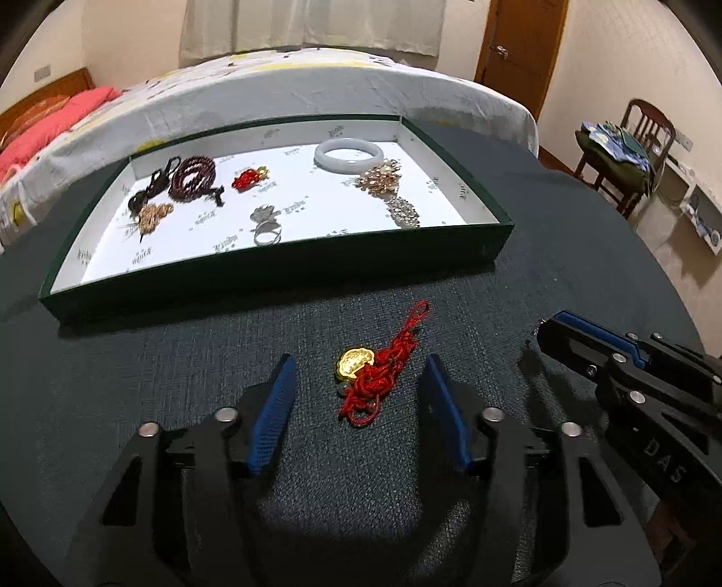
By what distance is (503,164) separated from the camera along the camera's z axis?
324 millimetres

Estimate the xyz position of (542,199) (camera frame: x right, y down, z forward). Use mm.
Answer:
(214, -109, 265)

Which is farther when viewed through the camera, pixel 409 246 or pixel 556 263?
pixel 556 263

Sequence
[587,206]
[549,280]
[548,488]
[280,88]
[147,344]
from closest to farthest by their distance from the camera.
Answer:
[548,488]
[147,344]
[549,280]
[587,206]
[280,88]

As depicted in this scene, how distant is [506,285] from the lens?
170 mm

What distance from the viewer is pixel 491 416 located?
72mm

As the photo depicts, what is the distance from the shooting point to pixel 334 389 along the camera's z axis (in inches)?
4.73

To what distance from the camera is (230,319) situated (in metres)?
0.14

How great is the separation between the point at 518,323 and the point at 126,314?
0.24 meters

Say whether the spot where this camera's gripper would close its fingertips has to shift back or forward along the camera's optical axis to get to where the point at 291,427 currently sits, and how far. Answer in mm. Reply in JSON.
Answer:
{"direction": "back", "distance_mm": 24}

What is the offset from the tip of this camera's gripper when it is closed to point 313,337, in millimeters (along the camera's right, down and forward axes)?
(-23, -12, 5)

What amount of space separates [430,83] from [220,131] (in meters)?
0.40

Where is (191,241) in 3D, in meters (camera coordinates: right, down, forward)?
(-0.120, -0.035, 0.169)

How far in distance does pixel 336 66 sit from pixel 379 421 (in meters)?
0.52

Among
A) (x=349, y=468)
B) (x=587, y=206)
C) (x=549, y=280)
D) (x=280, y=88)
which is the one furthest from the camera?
(x=280, y=88)

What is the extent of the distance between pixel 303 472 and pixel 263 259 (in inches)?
3.83

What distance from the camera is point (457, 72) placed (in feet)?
4.85

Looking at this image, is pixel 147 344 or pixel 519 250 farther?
pixel 519 250

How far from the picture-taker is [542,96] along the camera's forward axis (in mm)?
1597

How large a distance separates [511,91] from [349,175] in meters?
2.37

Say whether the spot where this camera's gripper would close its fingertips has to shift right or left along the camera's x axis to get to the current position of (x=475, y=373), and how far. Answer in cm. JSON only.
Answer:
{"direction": "right", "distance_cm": 5.8}

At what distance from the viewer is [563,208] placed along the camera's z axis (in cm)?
26.3

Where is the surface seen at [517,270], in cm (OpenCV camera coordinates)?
(11.5, -1.6, 18.1)

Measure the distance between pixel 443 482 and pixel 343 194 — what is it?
204 millimetres

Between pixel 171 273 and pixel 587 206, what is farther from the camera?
pixel 587 206

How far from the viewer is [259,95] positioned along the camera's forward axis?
14.43 inches

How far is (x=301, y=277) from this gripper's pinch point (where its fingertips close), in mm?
54
